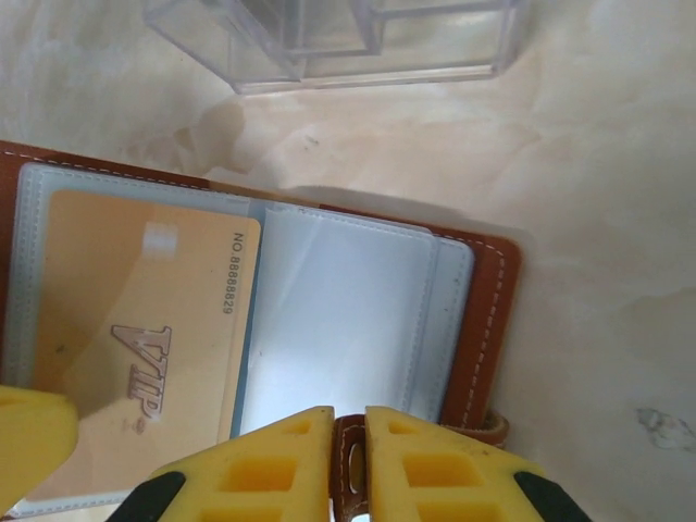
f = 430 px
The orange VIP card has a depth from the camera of 11.6 cm.
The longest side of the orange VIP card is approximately 8.1 cm.
